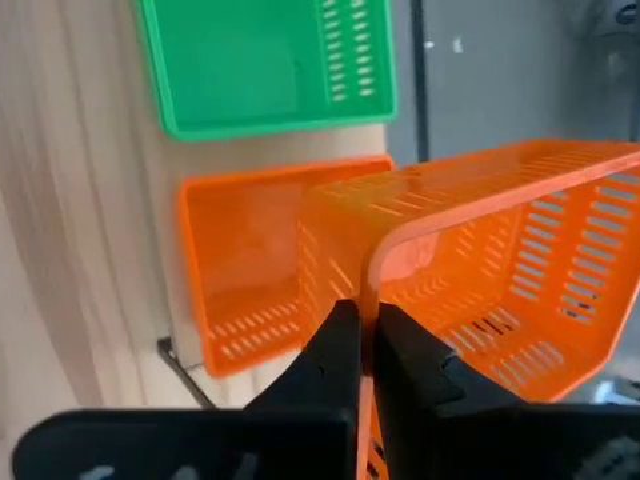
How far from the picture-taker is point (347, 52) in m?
0.310

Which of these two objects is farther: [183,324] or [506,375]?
[183,324]

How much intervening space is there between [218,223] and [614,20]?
3145mm

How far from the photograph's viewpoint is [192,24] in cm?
29.0

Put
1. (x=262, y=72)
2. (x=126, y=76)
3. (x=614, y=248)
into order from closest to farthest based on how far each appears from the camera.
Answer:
(x=614, y=248) < (x=126, y=76) < (x=262, y=72)

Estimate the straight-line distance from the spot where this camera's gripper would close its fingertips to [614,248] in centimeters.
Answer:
13.6

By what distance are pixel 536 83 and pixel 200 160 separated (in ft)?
7.536

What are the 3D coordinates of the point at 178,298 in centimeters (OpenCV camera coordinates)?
(-9.4, 3.9, 28.8)

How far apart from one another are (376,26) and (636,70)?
3166 mm

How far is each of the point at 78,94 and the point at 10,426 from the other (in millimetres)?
217

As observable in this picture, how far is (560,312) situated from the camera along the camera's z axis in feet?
0.656

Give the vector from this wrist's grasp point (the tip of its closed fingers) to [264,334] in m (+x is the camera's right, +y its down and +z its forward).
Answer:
(-0.048, 0.042, 0.174)

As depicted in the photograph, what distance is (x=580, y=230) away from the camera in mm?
190

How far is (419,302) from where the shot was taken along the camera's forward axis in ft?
0.648

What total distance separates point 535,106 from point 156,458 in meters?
2.474

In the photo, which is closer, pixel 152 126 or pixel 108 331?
pixel 152 126

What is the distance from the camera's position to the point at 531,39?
2.062 m

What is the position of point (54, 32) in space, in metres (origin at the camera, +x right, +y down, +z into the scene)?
(-0.163, -0.127, 0.267)

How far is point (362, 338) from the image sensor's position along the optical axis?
92mm

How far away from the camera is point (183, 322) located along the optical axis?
0.954 feet

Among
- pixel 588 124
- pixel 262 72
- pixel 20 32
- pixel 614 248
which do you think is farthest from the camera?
pixel 588 124

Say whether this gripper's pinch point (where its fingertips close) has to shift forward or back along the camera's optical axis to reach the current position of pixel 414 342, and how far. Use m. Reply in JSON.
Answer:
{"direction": "back", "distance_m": 0.028}

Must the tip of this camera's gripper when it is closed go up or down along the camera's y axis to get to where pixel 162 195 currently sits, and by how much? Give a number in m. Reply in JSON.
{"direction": "up", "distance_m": 0.048}

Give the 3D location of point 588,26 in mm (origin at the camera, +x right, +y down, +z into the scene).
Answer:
(1492, -1188, 2368)

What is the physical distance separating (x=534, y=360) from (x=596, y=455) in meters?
0.176

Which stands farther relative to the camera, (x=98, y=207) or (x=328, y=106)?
(x=328, y=106)

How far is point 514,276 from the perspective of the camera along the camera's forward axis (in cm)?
21.2
